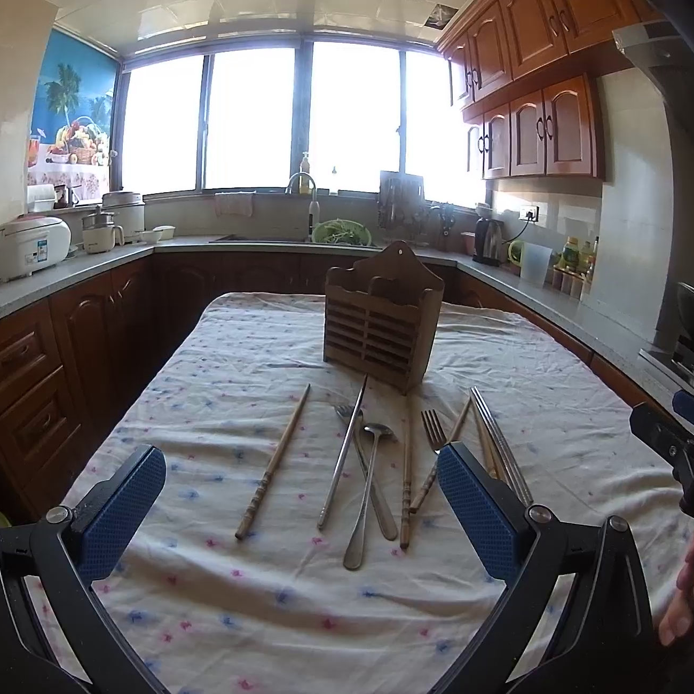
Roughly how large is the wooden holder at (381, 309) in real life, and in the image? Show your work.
Real size ≈ 18.6 cm
Edge pixels: (367, 373), (393, 242)
Size in pixels = sqrt((393 - 367)^2 + (373 - 242)^2) = 134 px
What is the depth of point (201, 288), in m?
1.48
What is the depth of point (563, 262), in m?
1.05
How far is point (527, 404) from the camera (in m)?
0.38
